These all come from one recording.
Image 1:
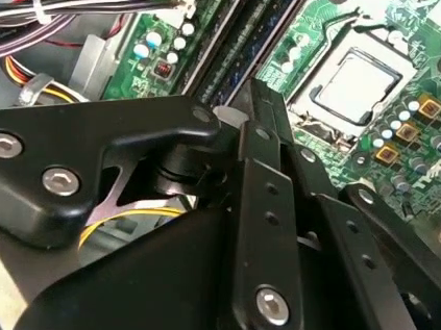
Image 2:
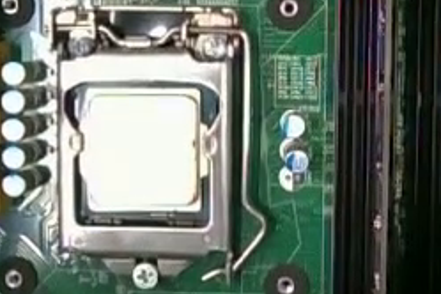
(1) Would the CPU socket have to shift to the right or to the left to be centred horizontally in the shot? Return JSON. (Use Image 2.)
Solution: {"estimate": "right"}
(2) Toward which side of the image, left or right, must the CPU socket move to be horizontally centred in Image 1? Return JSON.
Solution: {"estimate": "left"}
